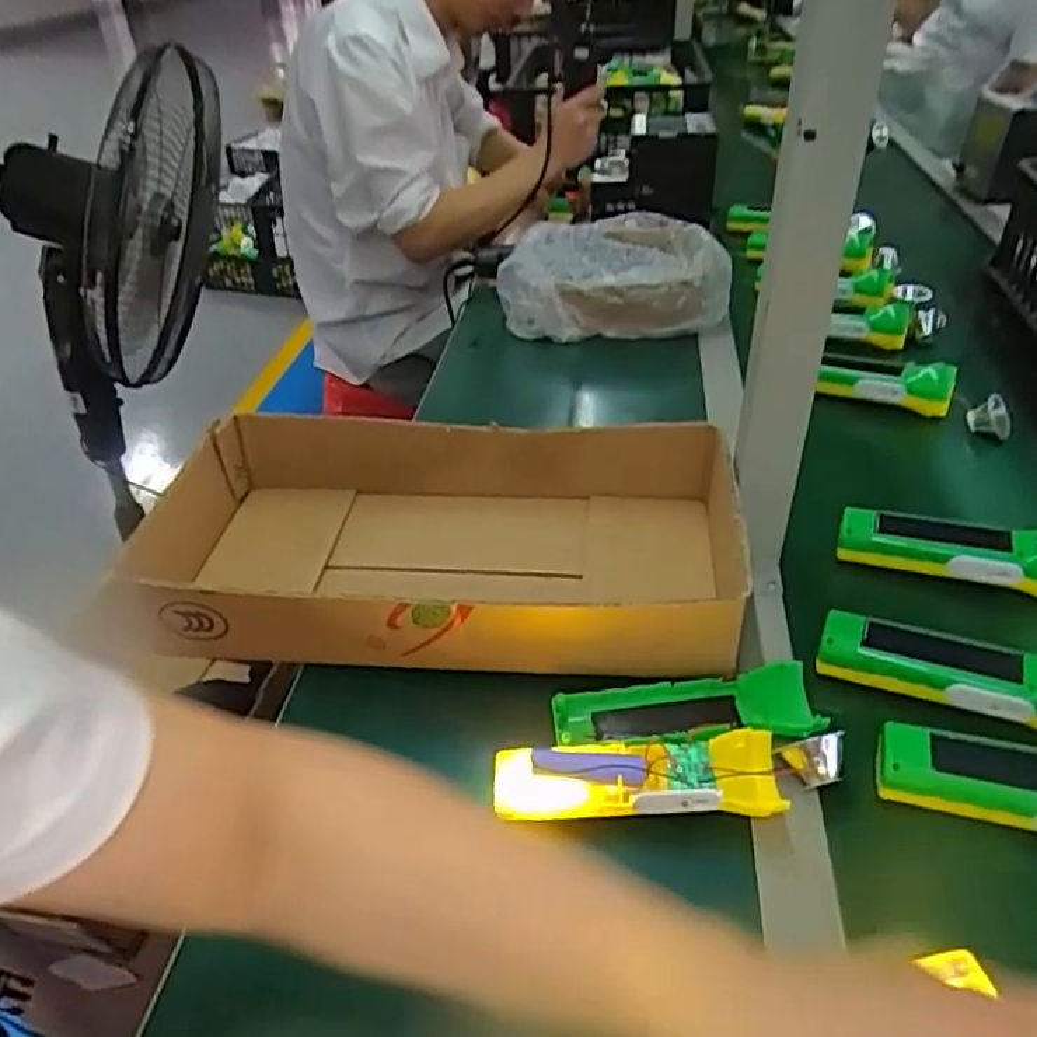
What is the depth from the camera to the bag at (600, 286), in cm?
106.8
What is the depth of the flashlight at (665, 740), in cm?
49.4
